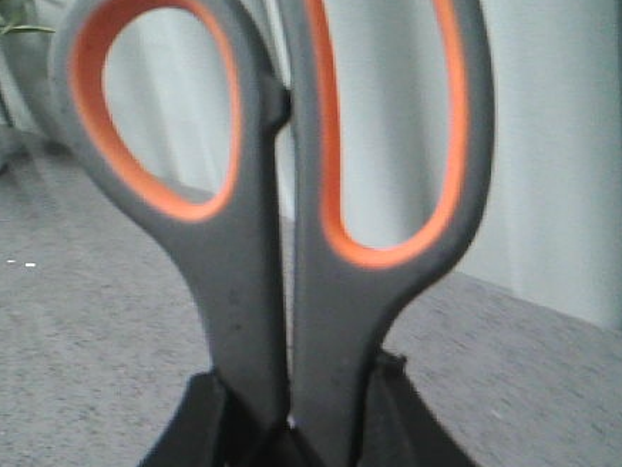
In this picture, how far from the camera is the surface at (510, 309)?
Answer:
Estimated at 47.9cm.
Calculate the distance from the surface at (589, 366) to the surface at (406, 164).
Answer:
Straight line: 19.7cm.
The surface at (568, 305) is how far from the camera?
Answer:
Looks like 46.3cm.
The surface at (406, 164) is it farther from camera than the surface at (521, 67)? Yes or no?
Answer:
Yes
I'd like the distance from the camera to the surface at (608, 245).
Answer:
Its depth is about 43.2cm.
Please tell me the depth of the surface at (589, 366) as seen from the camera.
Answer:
About 41.9cm.
